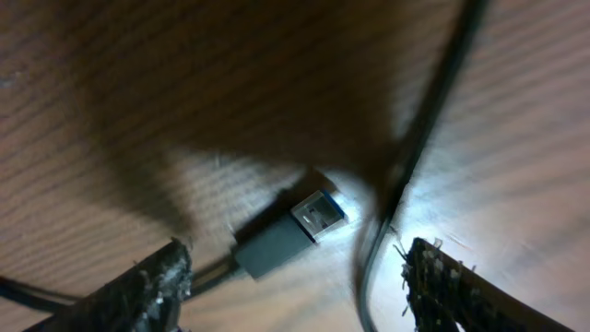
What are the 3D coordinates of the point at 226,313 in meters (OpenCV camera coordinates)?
(-0.028, 0.063, 0.127)

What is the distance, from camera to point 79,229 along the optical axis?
0.10 meters

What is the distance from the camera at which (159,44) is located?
7.5cm

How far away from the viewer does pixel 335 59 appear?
0.254 feet

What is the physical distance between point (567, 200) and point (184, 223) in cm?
12.9

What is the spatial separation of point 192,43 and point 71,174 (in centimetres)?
5.9

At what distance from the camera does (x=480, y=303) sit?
0.06m

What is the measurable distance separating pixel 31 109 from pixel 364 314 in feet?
0.45

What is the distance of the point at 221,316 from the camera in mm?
128

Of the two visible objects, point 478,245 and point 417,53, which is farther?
point 478,245

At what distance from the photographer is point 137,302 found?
0.227 feet

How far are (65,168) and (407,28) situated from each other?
107mm

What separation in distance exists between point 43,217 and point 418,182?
12.7 centimetres

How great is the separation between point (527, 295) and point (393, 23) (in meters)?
0.12

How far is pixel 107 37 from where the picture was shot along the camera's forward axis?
0.244 ft

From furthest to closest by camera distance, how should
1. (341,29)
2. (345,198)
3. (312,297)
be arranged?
(312,297) > (345,198) > (341,29)

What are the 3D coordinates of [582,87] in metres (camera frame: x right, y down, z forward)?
(0.079, -0.021, 0.081)

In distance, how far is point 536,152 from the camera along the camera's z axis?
3.56 inches

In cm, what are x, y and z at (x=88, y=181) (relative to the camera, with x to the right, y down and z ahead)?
(-6.5, 0.5, 9.5)

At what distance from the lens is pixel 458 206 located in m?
0.10

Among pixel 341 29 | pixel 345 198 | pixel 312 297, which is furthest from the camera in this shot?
pixel 312 297
